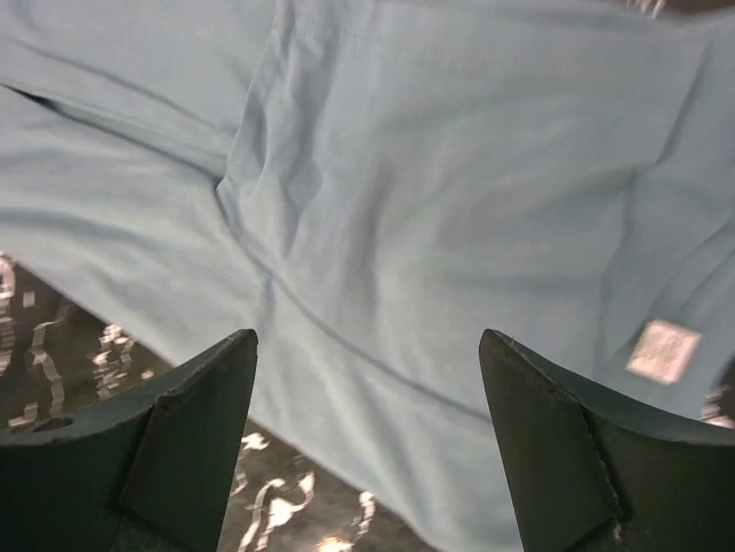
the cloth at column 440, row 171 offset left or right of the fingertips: 3.6 cm right.
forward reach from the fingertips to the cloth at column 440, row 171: 10.4 cm.
